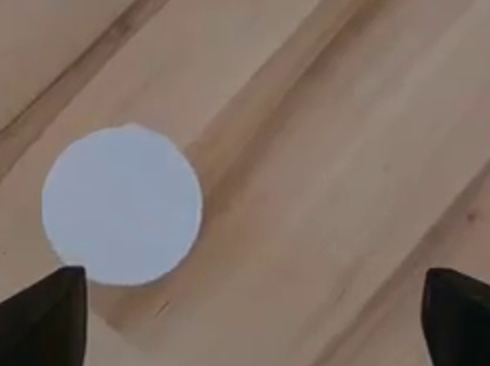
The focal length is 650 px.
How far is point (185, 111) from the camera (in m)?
0.251
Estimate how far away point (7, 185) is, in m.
0.246
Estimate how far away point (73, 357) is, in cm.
9.8
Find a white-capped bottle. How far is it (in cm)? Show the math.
Position in the image: (123, 205)
Edges: (41, 206), (203, 206)
Size in the image = 203 - 41 = 162 px
Real size ≈ 4.6 cm
Distance = focal length × real size / size in the image = 650 × 4.6 / 162 = 18.5 cm
